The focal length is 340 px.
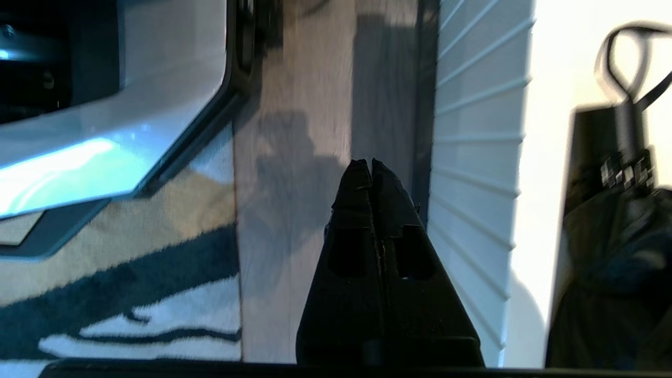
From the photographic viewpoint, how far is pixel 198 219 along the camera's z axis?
22.11 inches

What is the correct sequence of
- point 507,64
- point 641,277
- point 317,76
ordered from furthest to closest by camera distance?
point 317,76 → point 641,277 → point 507,64

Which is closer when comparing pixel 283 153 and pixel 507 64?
pixel 507 64

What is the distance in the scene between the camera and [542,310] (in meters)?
0.132

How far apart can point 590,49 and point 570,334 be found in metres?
0.203

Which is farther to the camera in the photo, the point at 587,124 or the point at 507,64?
the point at 587,124

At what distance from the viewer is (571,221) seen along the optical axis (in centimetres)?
23.3

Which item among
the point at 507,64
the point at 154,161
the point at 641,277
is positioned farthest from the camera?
the point at 154,161

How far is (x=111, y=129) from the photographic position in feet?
1.005

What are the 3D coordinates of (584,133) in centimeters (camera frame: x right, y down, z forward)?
(16.8, -3.9, 22.7)

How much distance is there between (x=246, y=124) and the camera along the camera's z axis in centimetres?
54.2

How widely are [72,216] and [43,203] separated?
2.7 centimetres

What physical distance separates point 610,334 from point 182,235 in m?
0.561

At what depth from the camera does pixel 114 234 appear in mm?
571

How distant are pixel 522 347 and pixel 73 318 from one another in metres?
0.727

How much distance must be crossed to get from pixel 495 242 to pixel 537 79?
0.067 metres

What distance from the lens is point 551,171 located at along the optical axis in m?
0.125

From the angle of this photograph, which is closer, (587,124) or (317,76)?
(587,124)

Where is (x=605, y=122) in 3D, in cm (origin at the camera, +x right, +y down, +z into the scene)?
(17.5, -4.5, 21.8)

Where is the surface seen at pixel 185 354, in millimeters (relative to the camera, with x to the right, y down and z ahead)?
(-270, 290, 593)

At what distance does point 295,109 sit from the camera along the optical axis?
1.760 feet

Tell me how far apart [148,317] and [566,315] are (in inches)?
24.31

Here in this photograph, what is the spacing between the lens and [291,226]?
0.561 meters
